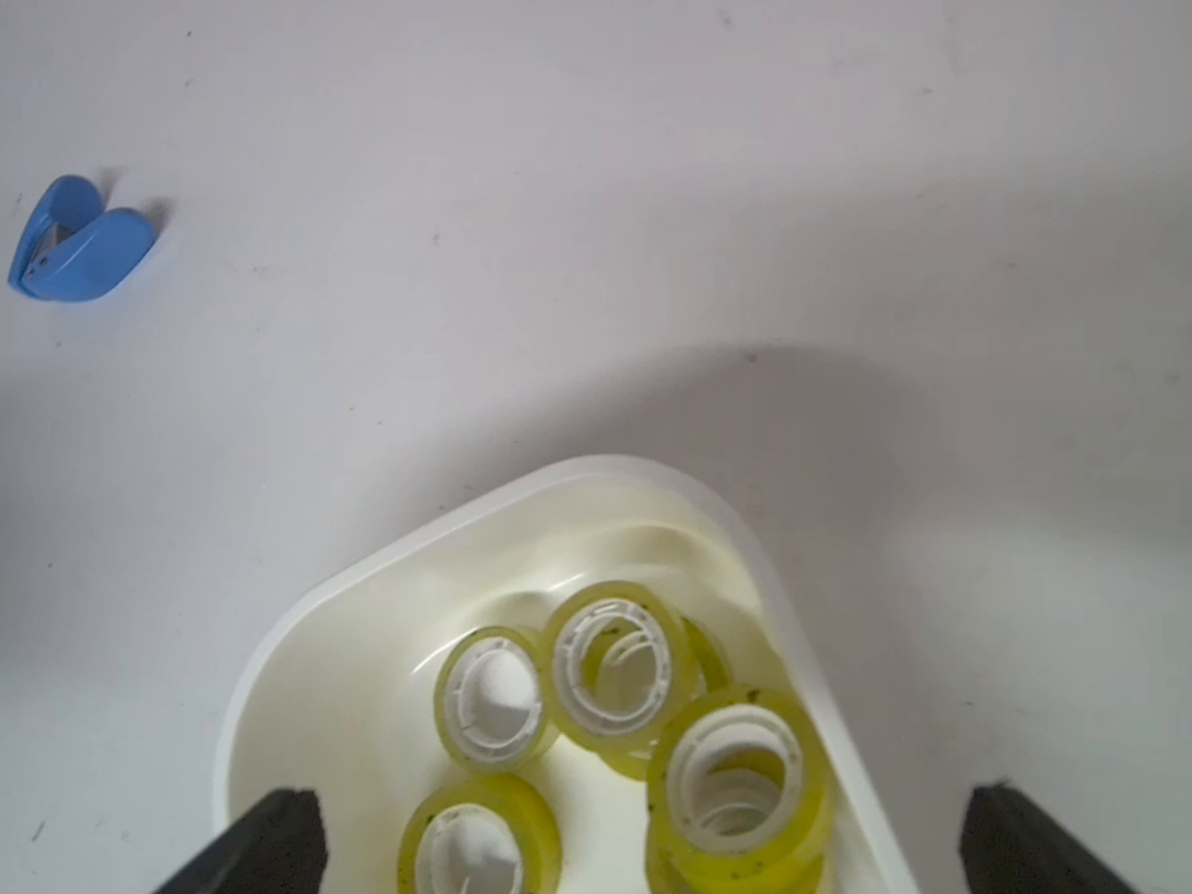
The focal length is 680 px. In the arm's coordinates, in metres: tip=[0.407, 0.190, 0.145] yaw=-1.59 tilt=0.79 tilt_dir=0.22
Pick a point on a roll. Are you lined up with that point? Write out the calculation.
Roll: pixel (737, 775)
Going straight down, the gripper lands at: (718, 744)
Gap right in the picture ≈ 0.004 m
Gap up in the picture ≈ -0.008 m
Picture right, in the arm's axes = (cos(yaw), sin(yaw)) = (cos(-1.59), sin(-1.59)) = (-0.019, -1.000)
Picture up, in the arm's axes = (-sin(yaw), cos(yaw)) = (1.000, -0.019)
Move = gap right * picture right + gap up * picture up = 0.004 * (-0.019, -1.000) + (-0.008) * (1.000, -0.019) = (-0.008, -0.004) m
New position = tip + move = (0.407, 0.190) + (-0.008, -0.004) = (0.399, 0.186) m
Length of the move = sqrt((-0.008)^2 + (-0.004)^2) = 0.009 m
Lined up (within 0.02 m)? 0.009 < 0.02, so yes
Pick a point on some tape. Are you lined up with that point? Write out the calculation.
Tape: pixel (483, 834)
Going straight down, the gripper lands at: (718, 744)
Gap right in the picture ≈ -0.082 m
Gap up in the picture ≈ -0.032 m
Picture right, in the arm's axes = (cos(yaw), sin(yaw)) = (cos(-1.59), sin(-1.59)) = (-0.019, -1.000)
Picture up, in the arm's axes = (-sin(yaw), cos(yaw)) = (1.000, -0.019)
Move = gap right * picture right + gap up * picture up = -0.082 * (-0.019, -1.000) + (-0.032) * (1.000, -0.019) = (-0.030, 0.083) m
New position = tip + move = (0.407, 0.190) + (-0.030, 0.083) = (0.377, 0.273) m
Length of the move = sqrt((-0.030)^2 + 0.083^2) = 0.088 m
Lined up (within 0.02 m)? 0.088 >= 0.02, so no
